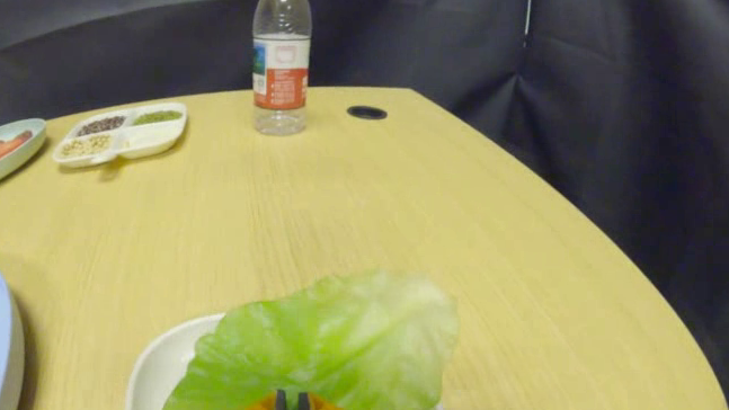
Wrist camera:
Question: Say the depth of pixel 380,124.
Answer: Roughly 18.8 inches.

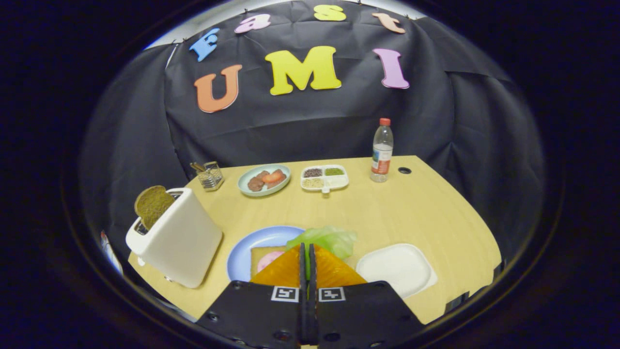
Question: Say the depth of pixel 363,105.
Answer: Roughly 26.3 inches.

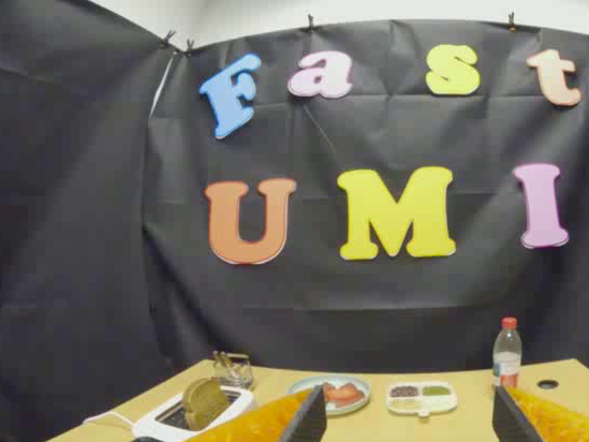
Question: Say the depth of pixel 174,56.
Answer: Roughly 51.8 inches.

